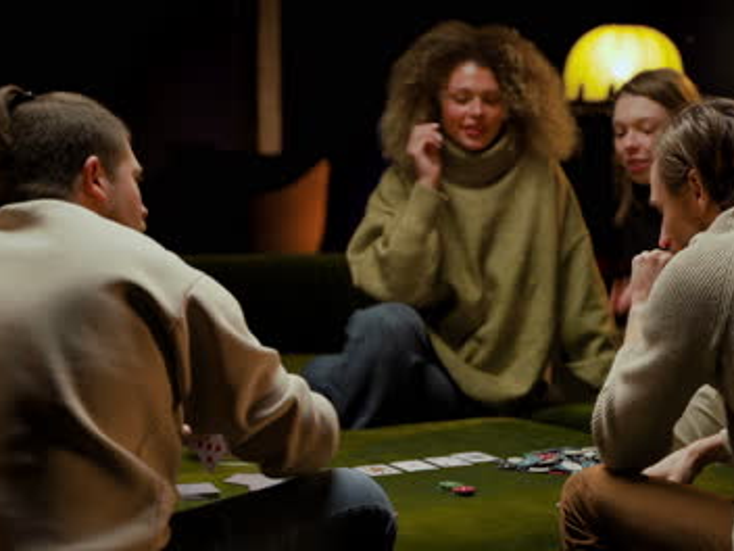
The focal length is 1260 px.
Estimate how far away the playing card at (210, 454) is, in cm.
167.9
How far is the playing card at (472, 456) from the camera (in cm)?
296.3
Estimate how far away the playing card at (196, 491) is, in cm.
246.2
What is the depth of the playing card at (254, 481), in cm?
256.9
